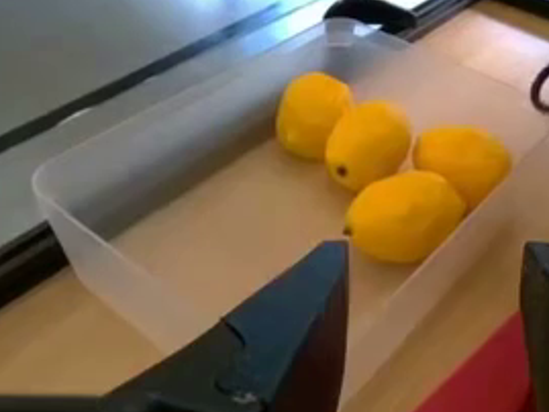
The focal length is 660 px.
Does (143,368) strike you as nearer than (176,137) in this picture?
Yes

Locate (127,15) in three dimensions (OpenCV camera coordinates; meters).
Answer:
(-0.515, -0.680, 2.393)

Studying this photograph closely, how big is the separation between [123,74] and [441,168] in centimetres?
186.1

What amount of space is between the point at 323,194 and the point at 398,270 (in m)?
0.076

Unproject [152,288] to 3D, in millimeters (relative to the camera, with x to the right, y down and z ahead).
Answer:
(-53, 36, 306)

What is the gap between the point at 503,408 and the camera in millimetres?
302

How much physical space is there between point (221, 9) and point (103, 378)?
2250 mm

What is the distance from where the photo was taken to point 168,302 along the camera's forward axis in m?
0.302

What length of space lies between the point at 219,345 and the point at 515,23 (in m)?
0.611

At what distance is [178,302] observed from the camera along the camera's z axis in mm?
293

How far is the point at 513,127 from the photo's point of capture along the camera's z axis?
0.424m

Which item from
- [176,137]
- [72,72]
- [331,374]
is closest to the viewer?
[331,374]

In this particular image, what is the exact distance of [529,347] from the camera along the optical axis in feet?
0.300

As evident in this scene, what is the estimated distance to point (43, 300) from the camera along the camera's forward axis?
36.8 centimetres

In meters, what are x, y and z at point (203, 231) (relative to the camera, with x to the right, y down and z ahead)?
(-0.041, 0.015, 0.403)

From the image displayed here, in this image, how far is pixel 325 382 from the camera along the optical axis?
91 millimetres

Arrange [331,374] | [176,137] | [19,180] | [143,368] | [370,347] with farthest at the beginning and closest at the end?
[19,180] → [176,137] → [143,368] → [370,347] → [331,374]

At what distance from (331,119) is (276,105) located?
0.047m

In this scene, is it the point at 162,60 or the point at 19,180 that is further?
the point at 162,60

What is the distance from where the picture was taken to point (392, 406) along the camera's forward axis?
317mm

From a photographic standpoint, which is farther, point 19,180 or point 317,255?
point 19,180

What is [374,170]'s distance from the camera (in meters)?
0.408

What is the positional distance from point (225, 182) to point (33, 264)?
12.2cm
